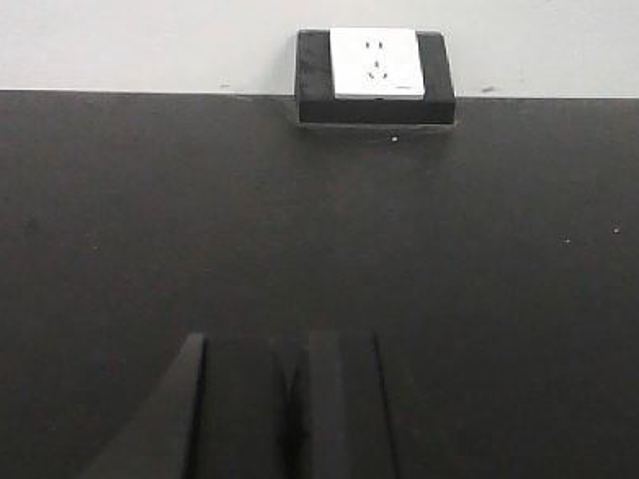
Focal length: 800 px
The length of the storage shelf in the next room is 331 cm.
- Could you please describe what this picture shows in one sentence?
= A white power socket on a black base sits at the far edge of a dark, plain surface against a pale wall, with dark gripper fingers at the bottom of the view.
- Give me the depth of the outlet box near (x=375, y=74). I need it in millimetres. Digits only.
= 748
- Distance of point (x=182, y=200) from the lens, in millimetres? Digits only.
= 584
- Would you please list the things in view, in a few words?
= Power outlet, dark surface, pale wall, gripper fingers
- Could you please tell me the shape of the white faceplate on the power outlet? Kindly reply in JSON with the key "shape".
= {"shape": "rectangular"}
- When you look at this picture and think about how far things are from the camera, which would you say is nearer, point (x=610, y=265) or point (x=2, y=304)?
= point (x=2, y=304)
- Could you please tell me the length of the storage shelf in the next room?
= The storage shelf in the next room is 331 cm long.
